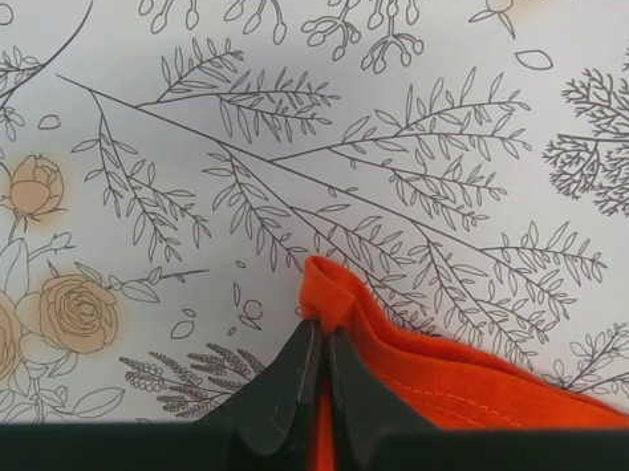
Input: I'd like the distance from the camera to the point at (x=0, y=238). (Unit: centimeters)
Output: 16.0 centimeters
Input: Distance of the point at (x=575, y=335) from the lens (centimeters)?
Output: 14.1 centimeters
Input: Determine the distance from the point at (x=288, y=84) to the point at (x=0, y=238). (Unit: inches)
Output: 3.9 inches
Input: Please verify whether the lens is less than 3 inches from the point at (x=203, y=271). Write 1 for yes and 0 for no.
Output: 0
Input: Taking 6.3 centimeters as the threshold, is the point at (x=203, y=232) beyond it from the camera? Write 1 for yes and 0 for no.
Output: 1
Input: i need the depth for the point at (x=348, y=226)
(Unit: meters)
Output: 0.144 meters
